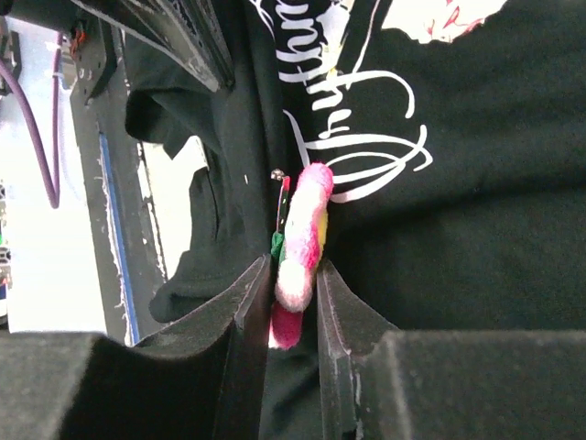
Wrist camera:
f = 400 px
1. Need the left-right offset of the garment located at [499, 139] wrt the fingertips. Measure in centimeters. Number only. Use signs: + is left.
-6.8
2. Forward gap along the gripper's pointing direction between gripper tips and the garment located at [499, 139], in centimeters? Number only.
2.0
